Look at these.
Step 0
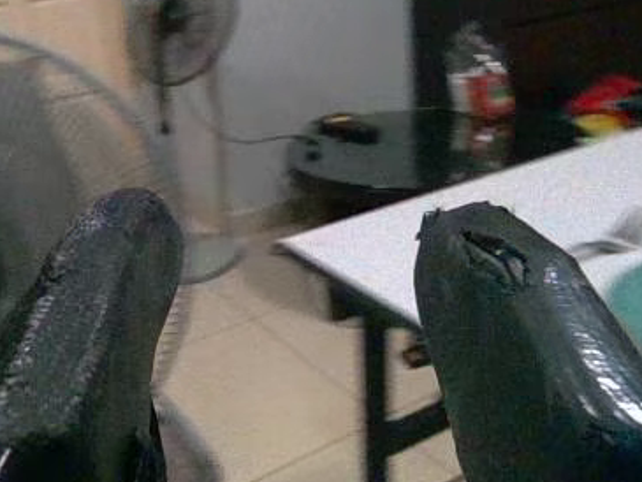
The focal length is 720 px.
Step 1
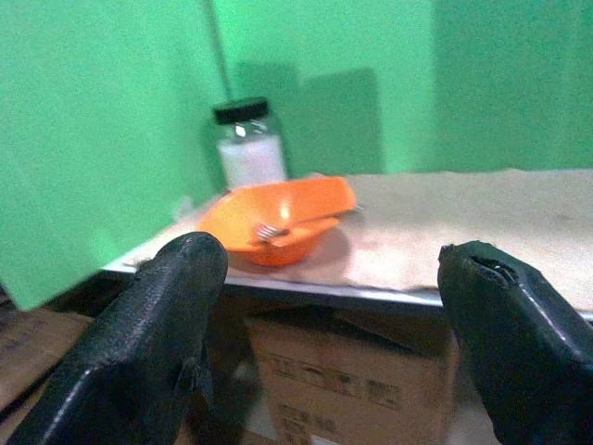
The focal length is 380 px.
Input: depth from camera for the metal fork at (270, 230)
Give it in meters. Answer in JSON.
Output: {"value_m": 0.484}
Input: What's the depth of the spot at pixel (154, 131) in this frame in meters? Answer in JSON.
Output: {"value_m": 0.540}
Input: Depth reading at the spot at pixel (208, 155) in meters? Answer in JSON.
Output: {"value_m": 0.628}
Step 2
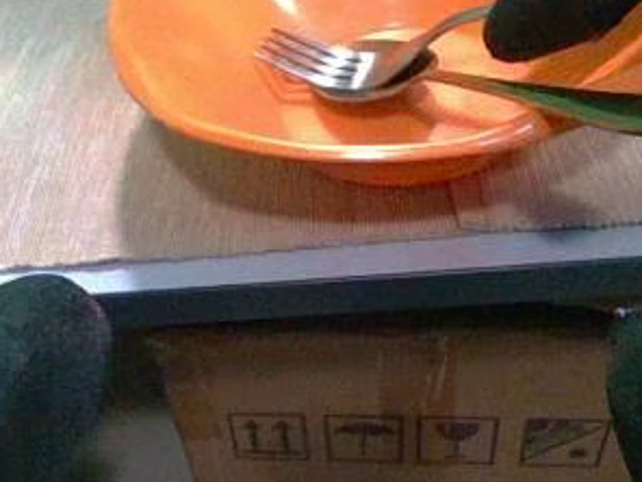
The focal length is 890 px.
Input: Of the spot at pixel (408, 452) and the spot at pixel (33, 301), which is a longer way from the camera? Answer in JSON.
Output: {"value": "spot at pixel (408, 452)"}
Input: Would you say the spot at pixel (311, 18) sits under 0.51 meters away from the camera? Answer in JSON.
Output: {"value": true}
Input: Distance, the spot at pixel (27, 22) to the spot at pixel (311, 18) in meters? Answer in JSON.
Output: {"value_m": 0.129}
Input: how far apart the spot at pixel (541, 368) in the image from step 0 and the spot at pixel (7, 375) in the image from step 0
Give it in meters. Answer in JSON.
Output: {"value_m": 0.048}
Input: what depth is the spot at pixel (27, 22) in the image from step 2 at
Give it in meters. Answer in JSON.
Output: {"value_m": 0.375}
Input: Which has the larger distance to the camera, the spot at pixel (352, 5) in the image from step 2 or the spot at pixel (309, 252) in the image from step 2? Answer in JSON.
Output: {"value": "spot at pixel (352, 5) in the image from step 2"}
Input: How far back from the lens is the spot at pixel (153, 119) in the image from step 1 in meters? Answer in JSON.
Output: {"value_m": 0.538}
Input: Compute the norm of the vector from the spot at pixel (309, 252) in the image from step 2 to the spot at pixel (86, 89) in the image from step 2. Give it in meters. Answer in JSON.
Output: {"value_m": 0.125}
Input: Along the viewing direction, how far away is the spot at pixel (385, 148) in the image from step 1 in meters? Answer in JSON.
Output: {"value_m": 0.611}
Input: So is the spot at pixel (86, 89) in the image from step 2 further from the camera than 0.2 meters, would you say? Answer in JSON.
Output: {"value": true}
